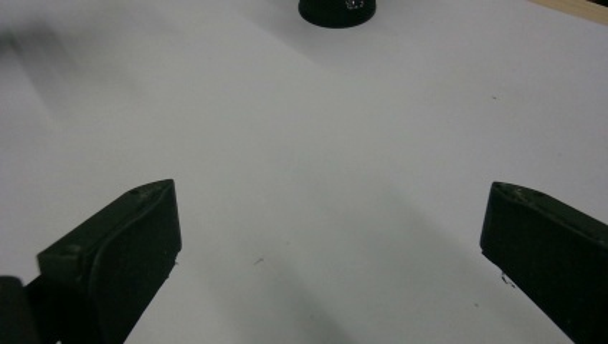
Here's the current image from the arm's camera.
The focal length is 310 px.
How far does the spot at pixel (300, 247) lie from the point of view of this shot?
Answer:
Roughly 18.4 centimetres
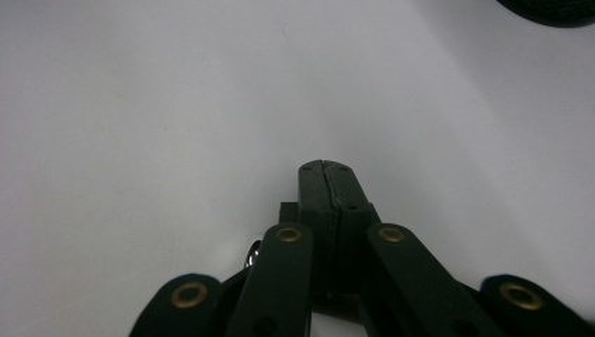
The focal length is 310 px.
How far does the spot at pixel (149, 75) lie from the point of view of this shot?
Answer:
Roughly 12.8 centimetres
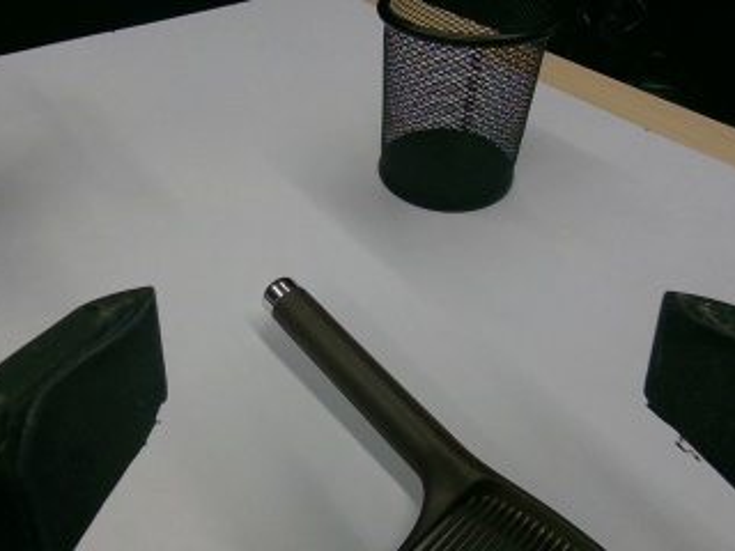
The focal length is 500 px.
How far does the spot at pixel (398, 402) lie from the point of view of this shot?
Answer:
Roughly 18.1 centimetres
